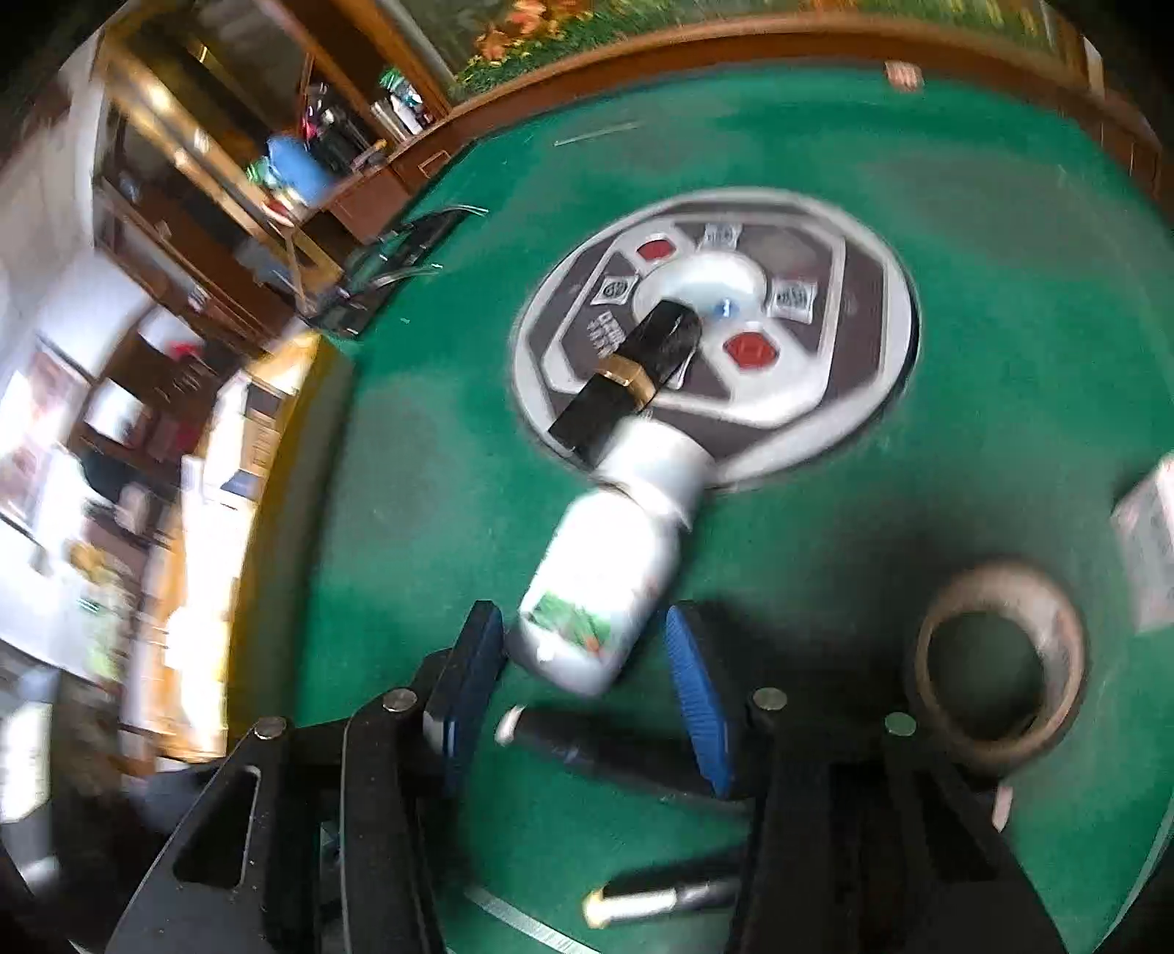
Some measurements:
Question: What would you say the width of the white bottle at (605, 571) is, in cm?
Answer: The span of the white bottle at (605, 571) from edge to edge is 3.6cm.

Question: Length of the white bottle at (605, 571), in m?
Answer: Physically, the white bottle at (605, 571) is about 0.083m in length.

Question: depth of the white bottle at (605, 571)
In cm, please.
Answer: Along the camera's viewing axis, the white bottle at (605, 571) is 12.1cm out.

